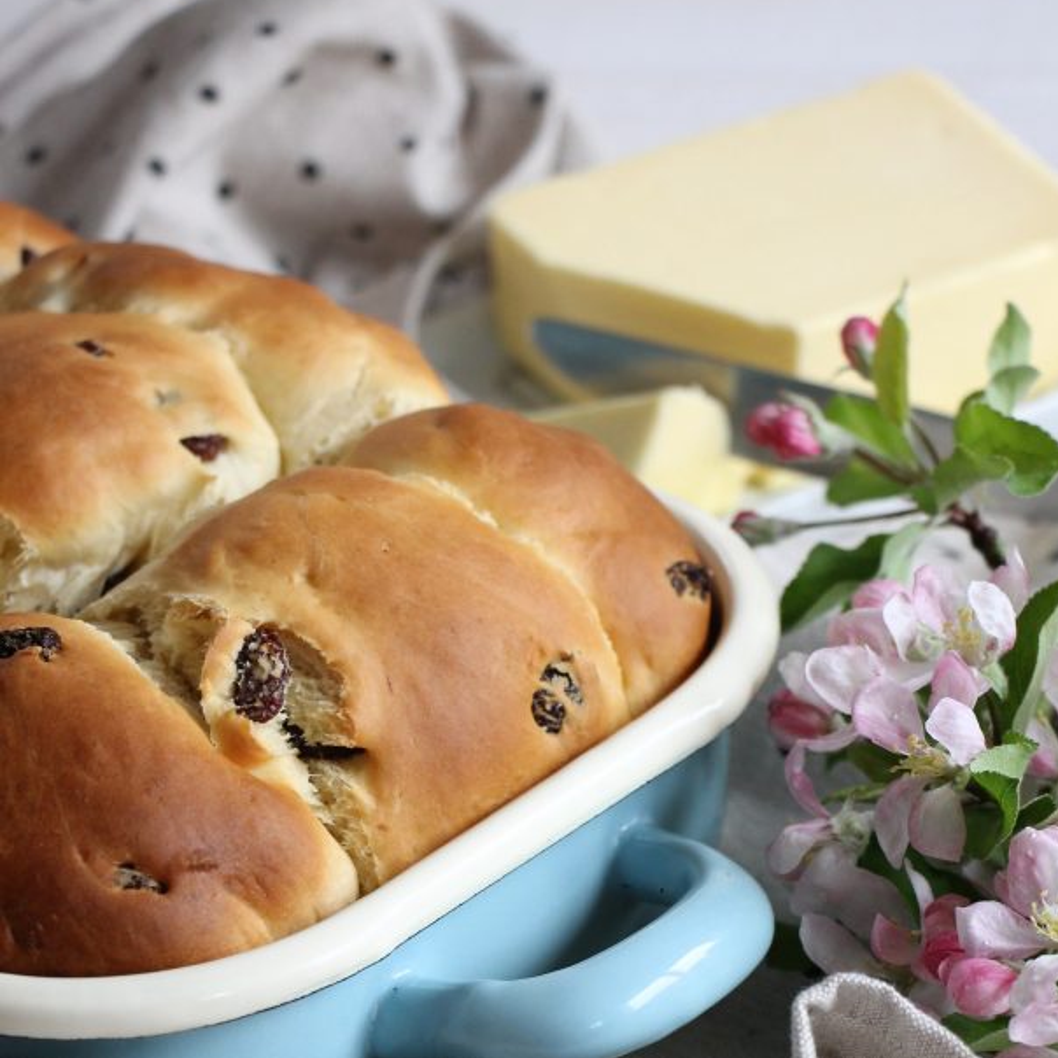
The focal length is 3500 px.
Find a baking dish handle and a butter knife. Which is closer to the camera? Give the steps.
Baking dish handle: pixel (599, 983), depth ≈ 48.2 cm
Butter knife: pixel (691, 370), depth ≈ 70.0 cm
Compare the depths: 48.2 < 70.0
Answer: baking dish handle
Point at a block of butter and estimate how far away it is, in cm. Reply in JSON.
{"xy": [818, 244], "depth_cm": 72.9}
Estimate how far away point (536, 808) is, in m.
0.498
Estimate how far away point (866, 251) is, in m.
0.725
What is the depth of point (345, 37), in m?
0.804
